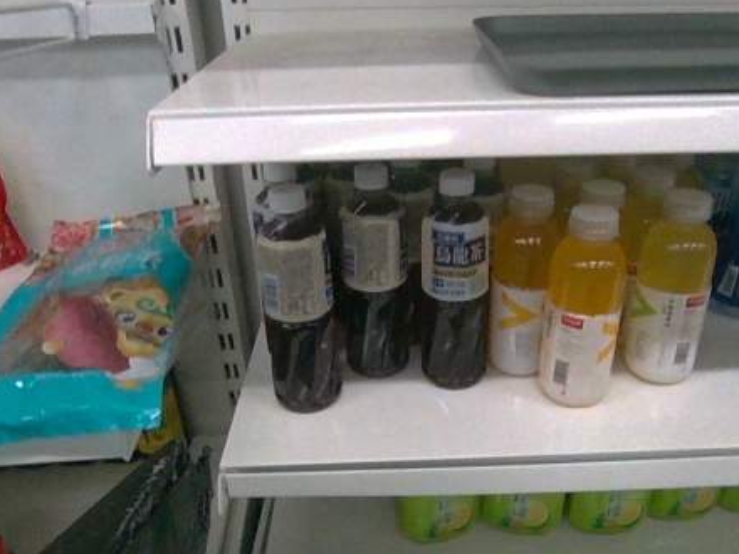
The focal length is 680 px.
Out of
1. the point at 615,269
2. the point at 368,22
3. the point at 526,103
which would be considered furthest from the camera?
the point at 368,22

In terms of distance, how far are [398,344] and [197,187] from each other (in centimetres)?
35.6

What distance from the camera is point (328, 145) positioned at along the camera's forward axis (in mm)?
448

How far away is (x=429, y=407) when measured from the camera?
655mm

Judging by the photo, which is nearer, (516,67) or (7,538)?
(516,67)

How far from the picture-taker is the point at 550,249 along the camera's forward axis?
24.30 inches

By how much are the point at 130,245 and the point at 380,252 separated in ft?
1.018

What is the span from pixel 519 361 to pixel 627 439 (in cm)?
12.7

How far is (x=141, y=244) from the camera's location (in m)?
0.777

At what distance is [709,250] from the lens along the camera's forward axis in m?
0.609

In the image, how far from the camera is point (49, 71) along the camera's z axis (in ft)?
2.603

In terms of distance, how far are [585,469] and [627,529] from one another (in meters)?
0.318

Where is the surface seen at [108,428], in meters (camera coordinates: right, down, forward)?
(-0.208, 0.122, 0.547)

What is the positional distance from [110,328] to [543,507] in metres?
0.536

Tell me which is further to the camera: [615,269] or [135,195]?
[135,195]

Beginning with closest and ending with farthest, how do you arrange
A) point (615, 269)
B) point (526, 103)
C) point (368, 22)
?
point (526, 103) < point (615, 269) < point (368, 22)

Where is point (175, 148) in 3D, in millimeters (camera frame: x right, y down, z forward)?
(-125, -83, 450)

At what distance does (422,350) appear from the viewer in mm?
678

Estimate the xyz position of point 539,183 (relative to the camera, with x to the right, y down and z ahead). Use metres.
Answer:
(0.161, -0.089, 0.637)

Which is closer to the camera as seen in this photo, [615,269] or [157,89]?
[615,269]

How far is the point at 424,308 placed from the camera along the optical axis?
66.3 cm

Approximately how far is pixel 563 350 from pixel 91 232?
0.585 metres

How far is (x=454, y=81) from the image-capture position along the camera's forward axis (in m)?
0.509
